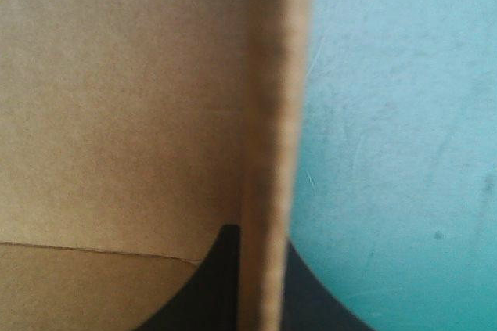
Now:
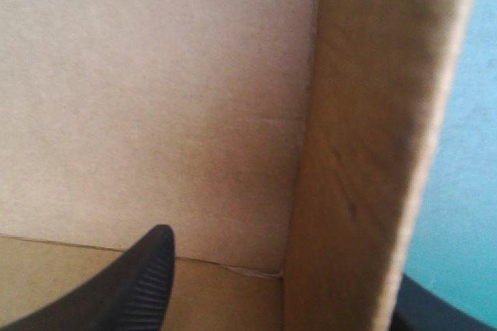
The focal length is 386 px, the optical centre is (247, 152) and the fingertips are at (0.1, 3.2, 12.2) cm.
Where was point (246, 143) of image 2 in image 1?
[195, 137]
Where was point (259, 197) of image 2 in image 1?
[214, 192]
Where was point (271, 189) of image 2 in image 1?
[225, 183]
